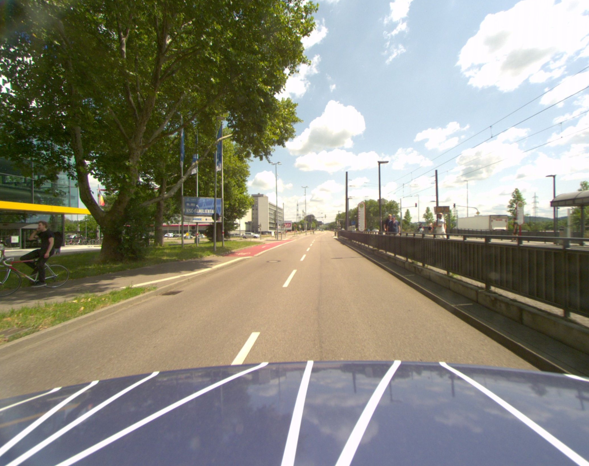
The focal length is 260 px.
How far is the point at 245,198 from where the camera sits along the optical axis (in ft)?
128

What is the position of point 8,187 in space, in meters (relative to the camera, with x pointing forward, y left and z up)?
(40.69, 41.86, 6.73)

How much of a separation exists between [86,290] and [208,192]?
72.0ft

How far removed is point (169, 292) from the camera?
748 centimetres

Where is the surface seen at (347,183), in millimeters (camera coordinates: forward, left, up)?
(33207, -6930, 6463)

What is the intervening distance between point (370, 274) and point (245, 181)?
36.4m

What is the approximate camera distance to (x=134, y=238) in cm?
1227

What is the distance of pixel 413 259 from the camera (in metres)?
7.72

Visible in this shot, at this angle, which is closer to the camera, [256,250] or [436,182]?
[256,250]

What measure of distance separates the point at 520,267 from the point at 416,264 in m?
4.14

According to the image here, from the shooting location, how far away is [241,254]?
63.9ft

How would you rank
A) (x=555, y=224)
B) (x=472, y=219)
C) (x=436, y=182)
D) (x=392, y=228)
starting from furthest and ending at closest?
(x=472, y=219) > (x=436, y=182) > (x=555, y=224) > (x=392, y=228)

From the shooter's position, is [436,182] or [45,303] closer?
[45,303]

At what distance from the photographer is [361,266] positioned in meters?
11.1

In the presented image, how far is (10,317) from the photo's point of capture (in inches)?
215

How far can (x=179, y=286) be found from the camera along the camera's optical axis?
8037 mm

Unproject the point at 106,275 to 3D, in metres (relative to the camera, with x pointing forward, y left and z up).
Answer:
(10.11, 6.97, -1.60)

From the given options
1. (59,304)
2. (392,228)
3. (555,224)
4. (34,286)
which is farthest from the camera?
(555,224)

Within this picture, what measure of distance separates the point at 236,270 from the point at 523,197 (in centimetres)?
5268

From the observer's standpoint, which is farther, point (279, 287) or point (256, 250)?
point (256, 250)

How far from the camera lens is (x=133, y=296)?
6850 mm

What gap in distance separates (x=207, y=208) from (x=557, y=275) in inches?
883

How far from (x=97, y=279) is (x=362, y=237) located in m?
14.2
